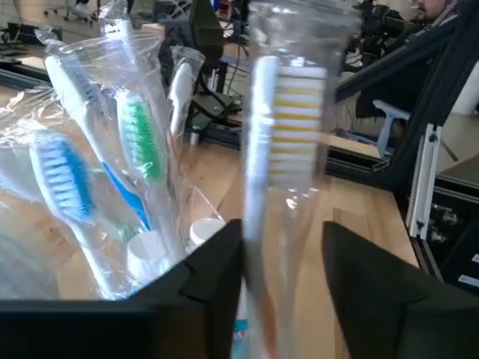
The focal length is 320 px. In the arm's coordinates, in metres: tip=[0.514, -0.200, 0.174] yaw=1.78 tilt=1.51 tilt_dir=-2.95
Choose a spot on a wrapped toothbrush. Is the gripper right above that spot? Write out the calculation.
Wrapped toothbrush: at (279, 150)
Where the gripper would land: (281, 238)
Error right in the image ≈ -0.011 m
Error up in the image ≈ -0.004 m
Image right, in the arm's axes = (cos(yaw), sin(yaw)) = (cos(1.78), sin(1.78)) = (-0.208, 0.978)
Image up, in the arm's axes = (-sin(yaw), cos(yaw)) = (-0.978, -0.208)
Move = error right × image right + error up × image up = -0.011 × (-0.208, 0.978) + (-0.004) × (-0.978, -0.208) = (0.006, -0.010) m
Target = tip + move = (0.514, -0.200) + (0.006, -0.010) = (0.520, -0.210) m
Length of the move = √(0.006² + (-0.010)²) = 0.012 m
Lined up (within 0.02 m)? 0.012 < 0.02, so yes
